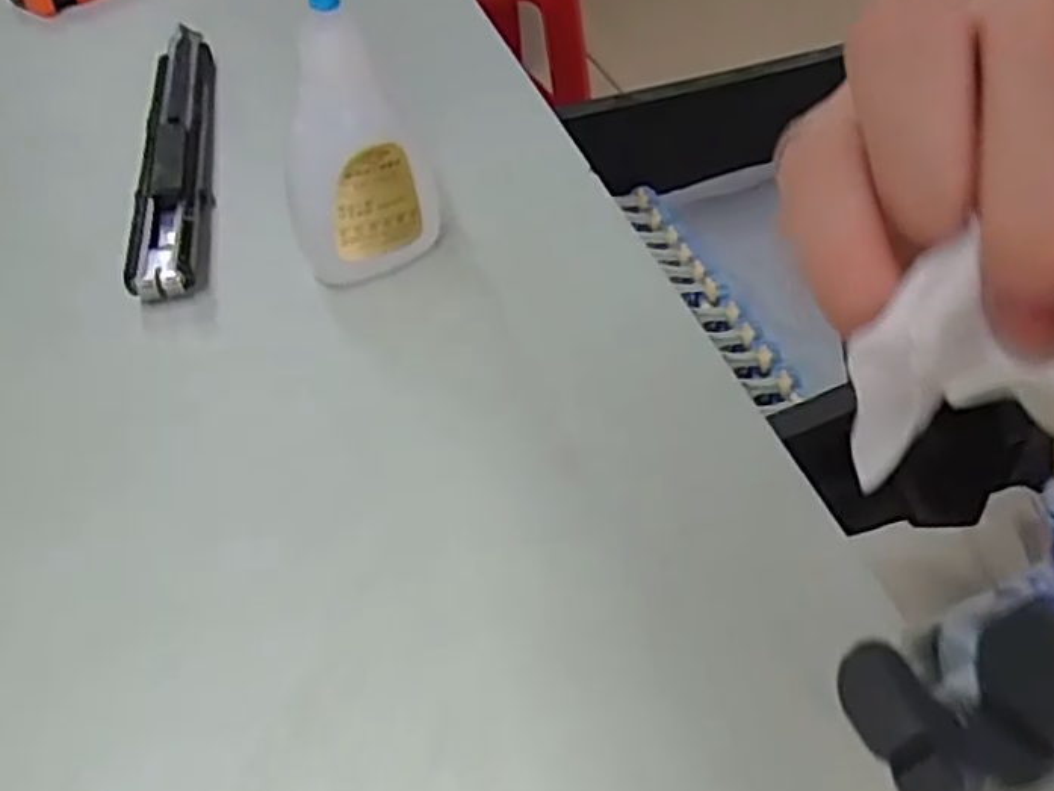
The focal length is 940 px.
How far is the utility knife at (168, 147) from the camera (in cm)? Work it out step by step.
Edges: (182, 24), (159, 303)
Physical size across the line of sight ~ 8.0 cm
Size in pixels = sqrt((182 - 159)**2 + (303 - 24)**2) = 280 px
Depth = focal length * physical size / size in pixels = 940 * 8.0 / 280 = 26.9 cm
